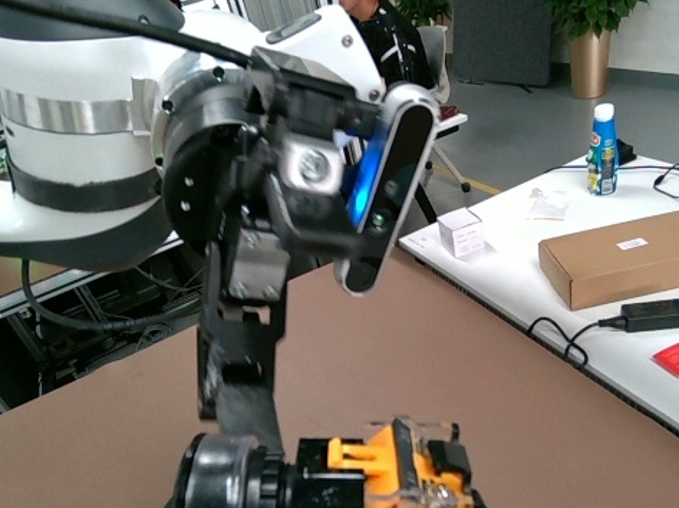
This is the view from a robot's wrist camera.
- Work out how far the white box is from the camera's viewpoint. Give it in metres. Tell me briefly.
- The white box lies at roughly 1.27m from the camera.
- For a 0.2m opening, is the white box narrow enough? True or false?
- true
